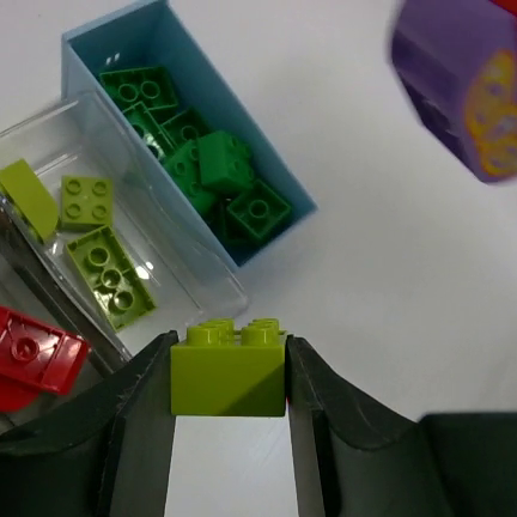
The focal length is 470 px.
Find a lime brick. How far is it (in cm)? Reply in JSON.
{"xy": [226, 370], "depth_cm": 12.8}
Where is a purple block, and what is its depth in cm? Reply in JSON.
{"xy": [457, 53], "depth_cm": 11.1}
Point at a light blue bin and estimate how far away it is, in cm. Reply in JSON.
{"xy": [144, 35], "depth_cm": 30.8}
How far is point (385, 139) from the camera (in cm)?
43.9
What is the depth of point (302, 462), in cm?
9.8
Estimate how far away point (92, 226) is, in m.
0.306
